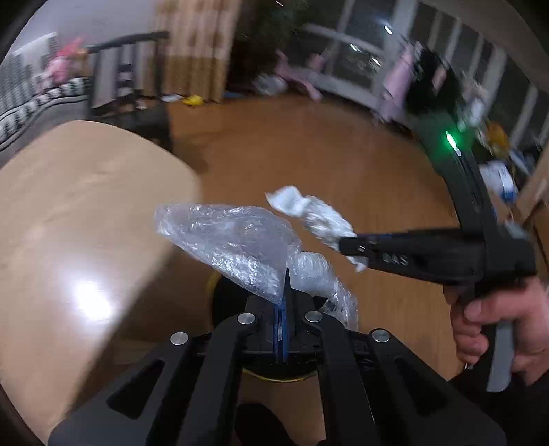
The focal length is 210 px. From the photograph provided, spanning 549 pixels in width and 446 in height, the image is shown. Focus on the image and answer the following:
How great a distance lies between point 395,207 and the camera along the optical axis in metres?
1.004

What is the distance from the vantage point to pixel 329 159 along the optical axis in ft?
3.842

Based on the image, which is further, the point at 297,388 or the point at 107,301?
the point at 297,388

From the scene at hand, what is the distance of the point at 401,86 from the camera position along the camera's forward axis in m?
1.542

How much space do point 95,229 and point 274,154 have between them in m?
1.028

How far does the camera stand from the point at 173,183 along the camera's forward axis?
18.8cm

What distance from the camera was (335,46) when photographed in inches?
77.44

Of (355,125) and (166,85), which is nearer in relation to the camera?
(166,85)

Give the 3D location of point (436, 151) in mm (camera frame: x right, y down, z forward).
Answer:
(95, -42, 94)

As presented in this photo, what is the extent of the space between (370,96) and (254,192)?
2579mm

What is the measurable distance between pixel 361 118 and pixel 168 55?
7.022 ft

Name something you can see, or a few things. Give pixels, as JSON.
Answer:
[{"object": "clear plastic wrap", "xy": [233, 241]}, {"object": "pale round table", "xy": [67, 213]}]

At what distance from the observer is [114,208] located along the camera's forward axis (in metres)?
0.151

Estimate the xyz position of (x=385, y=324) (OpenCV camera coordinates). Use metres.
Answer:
(0.354, 0.324, 0.560)

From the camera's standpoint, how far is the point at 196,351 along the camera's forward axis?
6.6cm

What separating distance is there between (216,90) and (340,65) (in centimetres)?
181.5

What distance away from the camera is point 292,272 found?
0.127 m

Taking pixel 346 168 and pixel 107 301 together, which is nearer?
pixel 107 301
